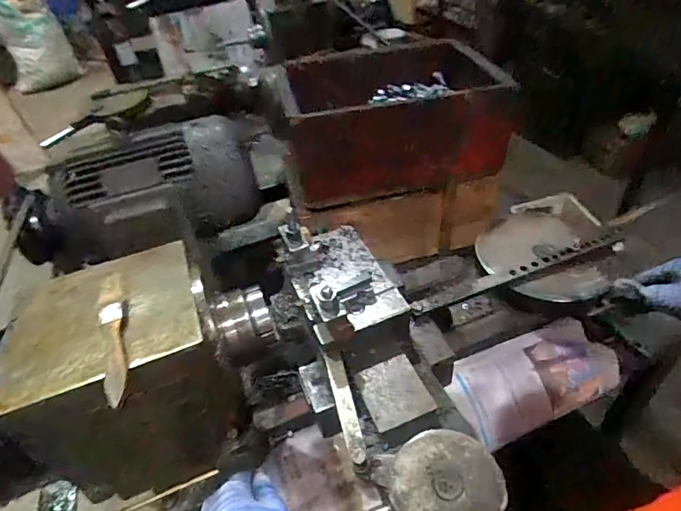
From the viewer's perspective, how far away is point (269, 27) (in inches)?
50.30

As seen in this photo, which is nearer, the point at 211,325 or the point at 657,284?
the point at 211,325

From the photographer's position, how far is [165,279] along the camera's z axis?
1.494ft

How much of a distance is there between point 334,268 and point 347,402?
18.2 centimetres

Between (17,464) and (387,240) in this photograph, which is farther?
(387,240)

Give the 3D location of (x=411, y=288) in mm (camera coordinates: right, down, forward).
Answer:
(106, 49, 664)

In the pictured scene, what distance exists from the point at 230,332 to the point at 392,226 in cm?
41.5

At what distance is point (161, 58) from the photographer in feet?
8.339

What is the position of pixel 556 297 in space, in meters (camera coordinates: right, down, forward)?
(0.288, 0.056, 0.596)

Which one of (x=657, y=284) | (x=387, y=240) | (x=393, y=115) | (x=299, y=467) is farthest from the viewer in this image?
(x=387, y=240)

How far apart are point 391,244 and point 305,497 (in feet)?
1.484

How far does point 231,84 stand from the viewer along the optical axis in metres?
1.235

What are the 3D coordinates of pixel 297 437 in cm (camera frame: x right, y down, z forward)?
(-5.7, 23.9, 58.9)

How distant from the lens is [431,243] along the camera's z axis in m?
0.864

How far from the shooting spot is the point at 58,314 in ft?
1.457

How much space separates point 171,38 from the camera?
2.432 meters

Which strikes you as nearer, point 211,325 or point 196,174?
point 211,325

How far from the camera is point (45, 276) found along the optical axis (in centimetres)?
73.5

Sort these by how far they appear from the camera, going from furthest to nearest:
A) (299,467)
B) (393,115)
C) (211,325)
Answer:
(393,115) > (299,467) > (211,325)

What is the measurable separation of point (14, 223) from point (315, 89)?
1.937 feet

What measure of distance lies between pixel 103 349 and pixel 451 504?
1.102ft

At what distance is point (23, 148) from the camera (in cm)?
84.1

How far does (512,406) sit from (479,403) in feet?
0.147
